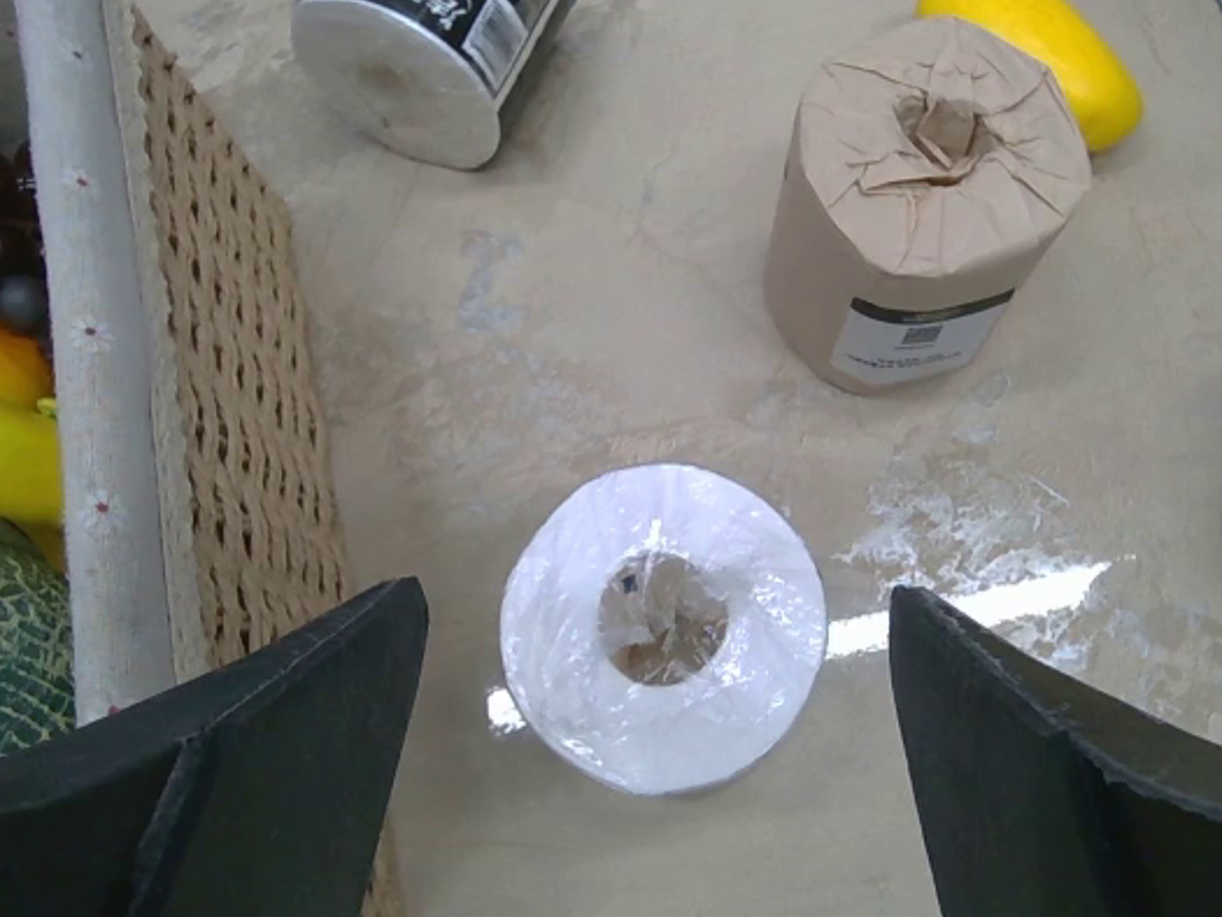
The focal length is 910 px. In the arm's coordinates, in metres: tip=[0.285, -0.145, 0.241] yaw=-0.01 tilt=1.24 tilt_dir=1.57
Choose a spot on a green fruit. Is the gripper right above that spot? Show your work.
Green fruit: at (8, 648)
Where the gripper would land: (688, 708)
Offset right in the picture ≈ -0.146 m
Offset up in the picture ≈ 0.004 m
Picture right, in the arm's axes = (cos(yaw), sin(yaw)) = (cos(-0.01), sin(-0.01)) = (1.000, -0.010)
Picture up, in the arm's axes = (-sin(yaw), cos(yaw)) = (0.010, 1.000)
Move = offset right * picture right + offset up * picture up = -0.146 * (1.000, -0.010) + 0.004 * (0.010, 1.000) = (-0.146, 0.005) m
Goal = tip + move = (0.285, -0.145) + (-0.146, 0.005) = (0.139, -0.140) m
Length of the move = sqrt((-0.146)^2 + 0.005^2) = 0.146 m
Lined up (within 0.02 m)? 0.146 >= 0.02, so no
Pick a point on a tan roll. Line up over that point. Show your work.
Tan roll: at (939, 171)
Where the gripper would land: (688, 708)
Offset right in the picture ≈ 0.089 m
Offset up in the picture ≈ 0.185 m
Picture right, in the arm's axes = (cos(yaw), sin(yaw)) = (cos(-0.01), sin(-0.01)) = (1.000, -0.010)
Picture up, in the arm's axes = (-sin(yaw), cos(yaw)) = (0.010, 1.000)
Move = offset right * picture right + offset up * picture up = 0.089 * (1.000, -0.010) + 0.185 * (0.010, 1.000) = (0.091, 0.184) m
Goal = tip + move = (0.285, -0.145) + (0.091, 0.184) = (0.376, 0.039) m
Length of the move = sqrt(0.091^2 + 0.184^2) = 0.205 m
Already lined up (within 0.02 m)? 0.205 >= 0.02, so no
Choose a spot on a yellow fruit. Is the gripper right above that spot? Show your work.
Yellow fruit: at (1018, 8)
Where the gripper would land: (688, 708)
Offset right in the picture ≈ 0.151 m
Offset up in the picture ≈ 0.319 m
Picture right, in the arm's axes = (cos(yaw), sin(yaw)) = (cos(-0.01), sin(-0.01)) = (1.000, -0.010)
Picture up, in the arm's axes = (-sin(yaw), cos(yaw)) = (0.010, 1.000)
Move = offset right * picture right + offset up * picture up = 0.151 * (1.000, -0.010) + 0.319 * (0.010, 1.000) = (0.154, 0.317) m
Goal = tip + move = (0.285, -0.145) + (0.154, 0.317) = (0.439, 0.172) m
Length of the move = sqrt(0.154^2 + 0.317^2) = 0.352 m
Lined up (within 0.02 m)? 0.352 >= 0.02, so no
